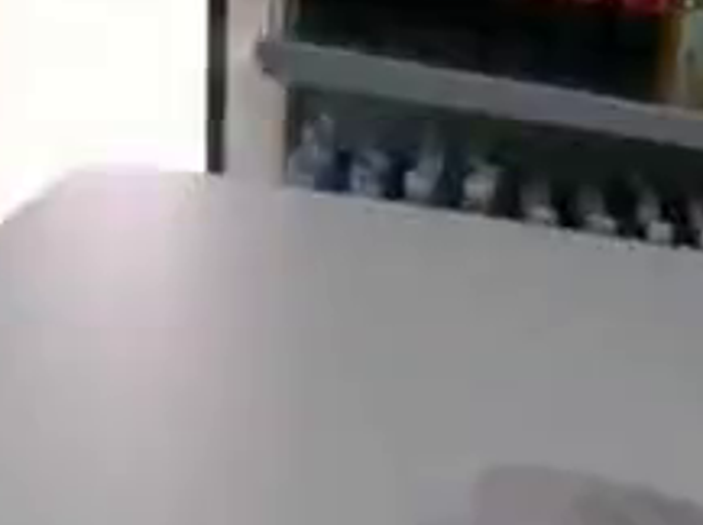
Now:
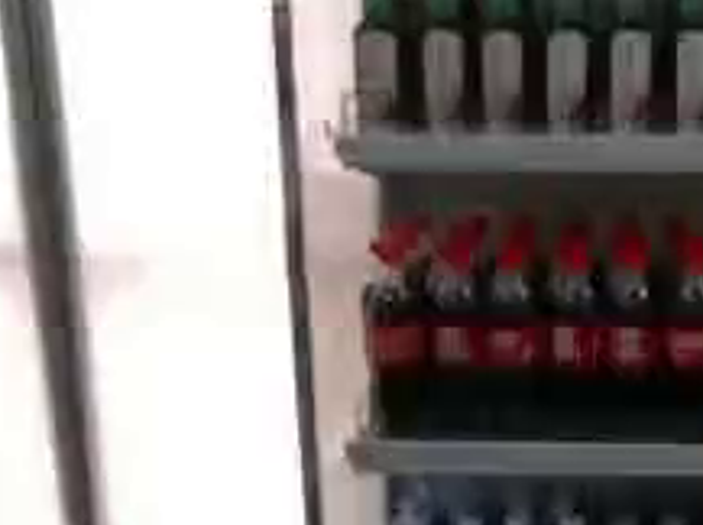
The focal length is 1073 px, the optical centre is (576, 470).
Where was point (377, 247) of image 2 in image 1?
out of view
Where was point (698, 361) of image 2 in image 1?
[645, 6]
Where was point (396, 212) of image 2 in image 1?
out of view
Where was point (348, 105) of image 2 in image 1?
out of view
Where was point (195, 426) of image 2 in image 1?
[68, 28]
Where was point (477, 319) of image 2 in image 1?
out of view
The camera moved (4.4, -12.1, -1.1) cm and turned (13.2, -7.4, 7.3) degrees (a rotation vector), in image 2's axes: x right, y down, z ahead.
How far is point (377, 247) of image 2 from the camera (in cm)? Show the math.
In image 1: out of view, so can't triangulate
Depth by eye ≈ 127.6 cm
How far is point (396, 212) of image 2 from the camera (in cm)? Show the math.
In image 1: out of view, so can't triangulate
Depth by eye ≈ 155.3 cm
